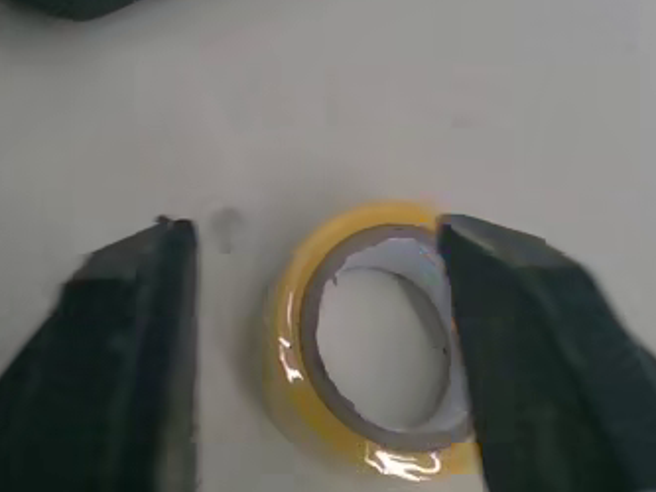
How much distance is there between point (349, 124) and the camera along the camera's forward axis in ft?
0.520

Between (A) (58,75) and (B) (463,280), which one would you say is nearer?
(B) (463,280)

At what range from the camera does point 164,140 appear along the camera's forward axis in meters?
0.146

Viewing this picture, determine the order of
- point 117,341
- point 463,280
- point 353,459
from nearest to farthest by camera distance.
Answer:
1. point 117,341
2. point 463,280
3. point 353,459

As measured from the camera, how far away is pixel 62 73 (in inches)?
5.64

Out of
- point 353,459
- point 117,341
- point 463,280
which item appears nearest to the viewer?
point 117,341

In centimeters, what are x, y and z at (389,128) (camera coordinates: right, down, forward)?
(1.2, -2.5, 16.1)

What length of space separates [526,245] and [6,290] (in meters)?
0.088

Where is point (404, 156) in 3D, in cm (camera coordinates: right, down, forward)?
(1.5, -1.9, 16.0)

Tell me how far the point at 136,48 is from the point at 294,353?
6.9 cm

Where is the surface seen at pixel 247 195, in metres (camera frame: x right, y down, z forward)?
(-0.016, -0.010, 0.147)

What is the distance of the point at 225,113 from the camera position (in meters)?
0.151

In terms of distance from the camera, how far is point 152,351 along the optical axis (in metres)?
0.065

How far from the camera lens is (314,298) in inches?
5.17

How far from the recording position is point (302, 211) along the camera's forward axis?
149mm

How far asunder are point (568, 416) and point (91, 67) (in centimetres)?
11.4

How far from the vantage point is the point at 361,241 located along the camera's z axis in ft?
0.449

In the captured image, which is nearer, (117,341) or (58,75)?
(117,341)

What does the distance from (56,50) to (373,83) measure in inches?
2.59

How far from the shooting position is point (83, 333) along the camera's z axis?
0.066 m

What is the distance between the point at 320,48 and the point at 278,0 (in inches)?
0.56
